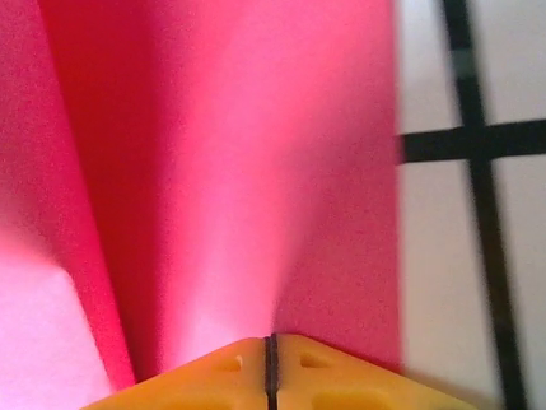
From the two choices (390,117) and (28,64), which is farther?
(28,64)

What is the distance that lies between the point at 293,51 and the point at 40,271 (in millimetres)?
66

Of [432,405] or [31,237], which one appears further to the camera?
[31,237]

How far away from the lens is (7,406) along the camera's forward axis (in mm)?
120

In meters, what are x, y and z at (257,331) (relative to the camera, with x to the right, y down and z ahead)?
(-0.003, 0.025, 0.100)

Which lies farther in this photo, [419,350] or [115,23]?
[115,23]

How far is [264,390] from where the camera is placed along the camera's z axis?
0.072 m

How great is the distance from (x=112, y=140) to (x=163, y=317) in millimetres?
44

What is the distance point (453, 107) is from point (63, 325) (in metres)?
0.091

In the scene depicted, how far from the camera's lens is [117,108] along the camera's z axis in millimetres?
109

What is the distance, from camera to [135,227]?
4.70 inches

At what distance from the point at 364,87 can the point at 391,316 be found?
0.112 ft

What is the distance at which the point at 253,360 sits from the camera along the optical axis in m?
0.080

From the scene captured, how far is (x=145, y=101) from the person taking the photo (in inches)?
3.99

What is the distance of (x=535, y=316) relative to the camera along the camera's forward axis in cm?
6.2

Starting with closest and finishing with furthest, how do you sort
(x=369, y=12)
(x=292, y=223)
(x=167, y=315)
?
(x=369, y=12) → (x=292, y=223) → (x=167, y=315)

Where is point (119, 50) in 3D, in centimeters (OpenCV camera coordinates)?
(-3.2, -3.2, 10.2)

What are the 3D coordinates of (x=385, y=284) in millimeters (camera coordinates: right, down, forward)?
(16, 12, 75)

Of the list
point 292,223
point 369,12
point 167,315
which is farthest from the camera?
point 167,315

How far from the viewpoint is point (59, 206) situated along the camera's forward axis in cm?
9.9

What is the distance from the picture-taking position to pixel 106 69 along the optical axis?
0.107 metres

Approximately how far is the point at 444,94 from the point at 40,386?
11.0cm

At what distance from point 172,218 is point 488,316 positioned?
0.216 ft
